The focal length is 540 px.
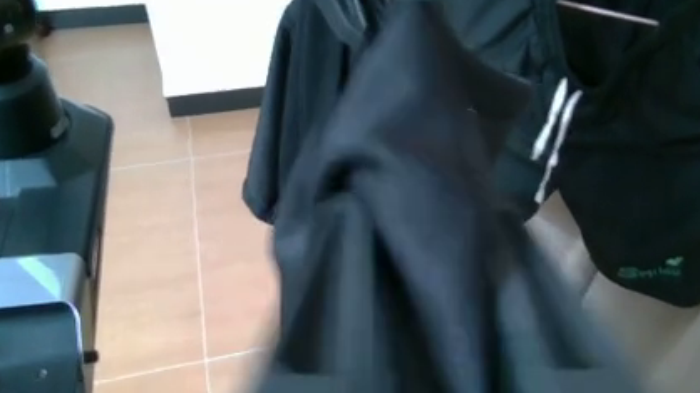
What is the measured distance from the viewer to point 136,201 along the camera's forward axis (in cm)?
170.7

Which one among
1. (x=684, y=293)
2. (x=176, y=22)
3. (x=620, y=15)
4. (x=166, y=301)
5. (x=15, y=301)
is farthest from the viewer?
(x=176, y=22)

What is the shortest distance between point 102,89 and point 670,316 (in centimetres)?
206.1

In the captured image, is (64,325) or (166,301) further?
(166,301)

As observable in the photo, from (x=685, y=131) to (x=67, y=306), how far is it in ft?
2.173

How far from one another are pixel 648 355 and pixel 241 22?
1.583m

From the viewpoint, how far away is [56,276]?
0.428 meters

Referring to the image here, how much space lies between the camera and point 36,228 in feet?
1.517

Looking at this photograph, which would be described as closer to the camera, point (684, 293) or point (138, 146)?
point (684, 293)

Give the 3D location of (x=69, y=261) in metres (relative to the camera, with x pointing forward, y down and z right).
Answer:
(0.439, 0.052, -0.223)

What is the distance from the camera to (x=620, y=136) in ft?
2.208

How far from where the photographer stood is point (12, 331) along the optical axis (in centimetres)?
40.8

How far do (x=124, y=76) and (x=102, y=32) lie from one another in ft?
1.278

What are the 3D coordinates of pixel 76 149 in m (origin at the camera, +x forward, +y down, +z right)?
(0.528, -0.044, -0.259)

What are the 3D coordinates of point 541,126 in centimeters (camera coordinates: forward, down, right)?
(67.6, -8.9, 24.3)

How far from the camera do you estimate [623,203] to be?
0.710m

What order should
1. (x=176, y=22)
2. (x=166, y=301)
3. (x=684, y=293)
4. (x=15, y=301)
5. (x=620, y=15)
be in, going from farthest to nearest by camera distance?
(x=176, y=22)
(x=166, y=301)
(x=684, y=293)
(x=620, y=15)
(x=15, y=301)

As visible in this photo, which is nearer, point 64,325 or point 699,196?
point 64,325

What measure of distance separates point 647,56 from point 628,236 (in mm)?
246

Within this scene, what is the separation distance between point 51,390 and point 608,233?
678 millimetres

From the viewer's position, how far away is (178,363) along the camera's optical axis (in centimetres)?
130.7

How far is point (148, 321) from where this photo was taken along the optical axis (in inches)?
54.59

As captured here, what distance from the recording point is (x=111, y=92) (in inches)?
83.81
